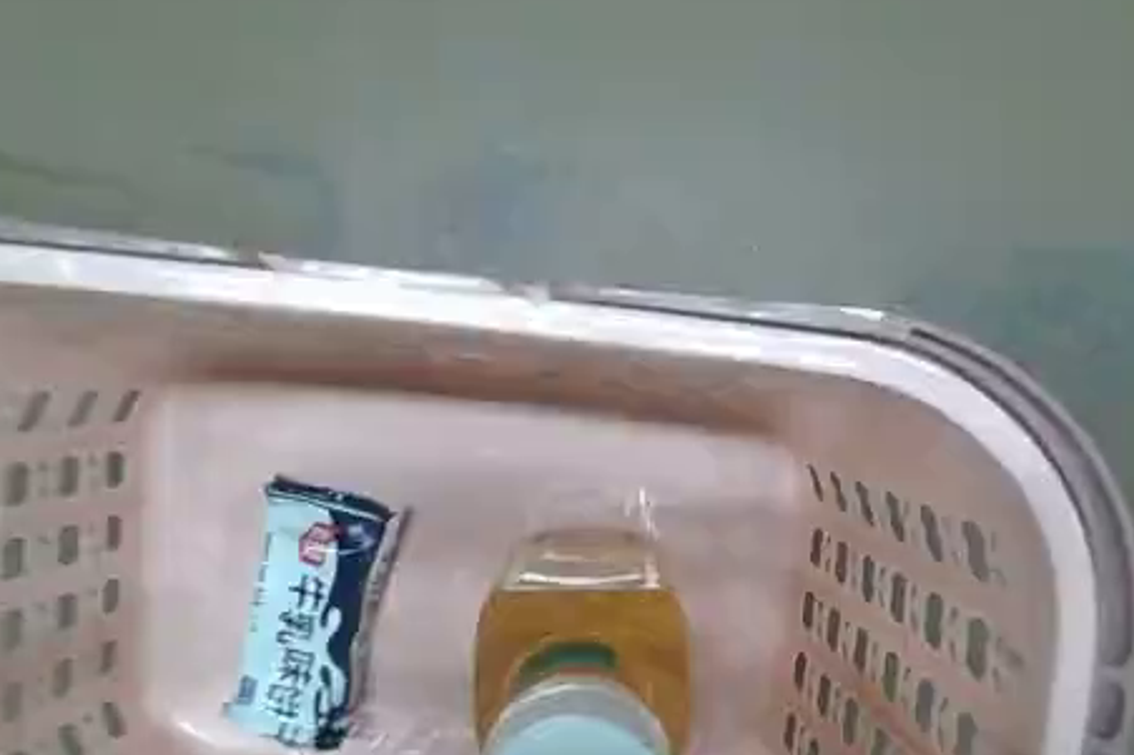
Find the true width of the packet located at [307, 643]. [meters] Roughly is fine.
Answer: It's about 0.04 m across.
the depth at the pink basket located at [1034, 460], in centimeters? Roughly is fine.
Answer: About 18 cm from the camera.
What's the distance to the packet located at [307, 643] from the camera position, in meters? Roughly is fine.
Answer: I'd estimate 0.33 m.
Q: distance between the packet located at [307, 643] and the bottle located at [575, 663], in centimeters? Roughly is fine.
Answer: About 15 cm, straight-line.
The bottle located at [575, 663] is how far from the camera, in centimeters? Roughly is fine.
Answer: 22 cm from the camera.
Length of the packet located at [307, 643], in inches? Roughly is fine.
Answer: 4 in or so.
